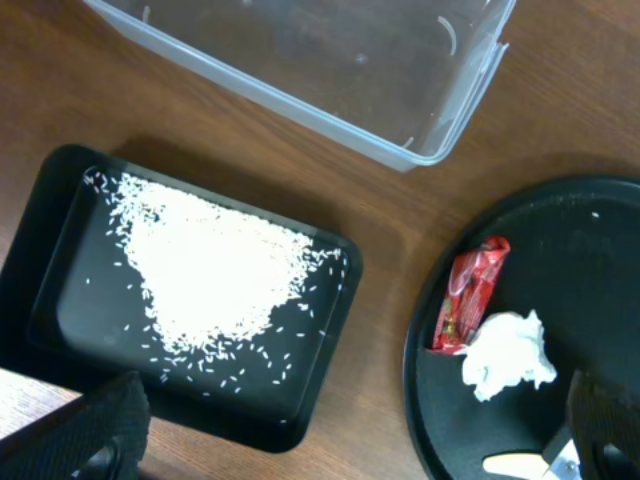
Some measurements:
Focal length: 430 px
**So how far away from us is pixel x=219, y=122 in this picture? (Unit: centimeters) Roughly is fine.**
about 40cm

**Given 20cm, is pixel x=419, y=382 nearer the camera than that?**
nope

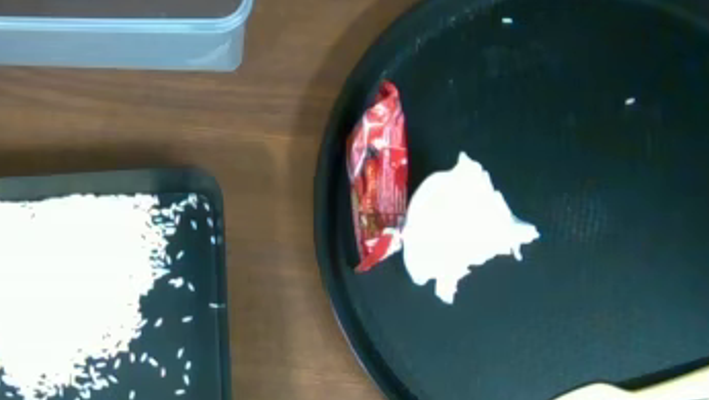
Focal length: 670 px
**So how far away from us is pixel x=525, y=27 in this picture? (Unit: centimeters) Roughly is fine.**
about 49cm

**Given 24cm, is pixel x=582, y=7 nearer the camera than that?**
nope

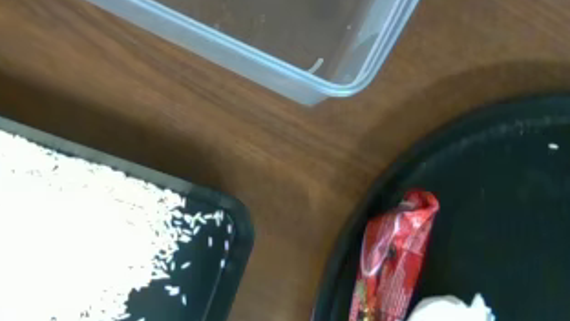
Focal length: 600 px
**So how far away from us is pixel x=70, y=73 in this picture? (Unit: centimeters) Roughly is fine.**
about 39cm

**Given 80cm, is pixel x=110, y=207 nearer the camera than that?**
yep

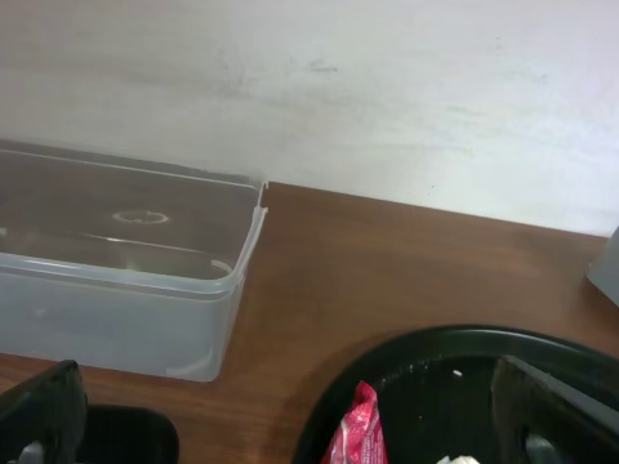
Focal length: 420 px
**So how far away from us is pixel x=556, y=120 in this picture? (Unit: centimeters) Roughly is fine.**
about 55cm

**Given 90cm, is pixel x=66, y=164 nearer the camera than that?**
yep

